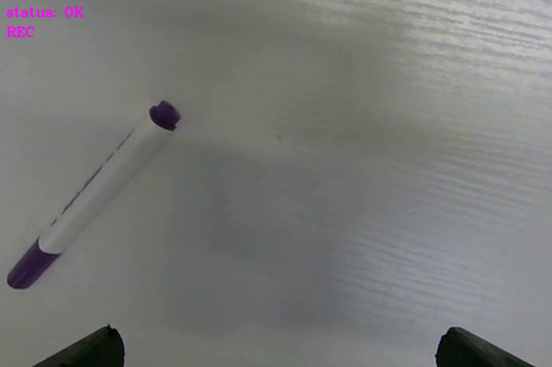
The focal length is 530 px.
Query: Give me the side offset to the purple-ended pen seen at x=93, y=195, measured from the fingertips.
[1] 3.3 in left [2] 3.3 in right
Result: 1
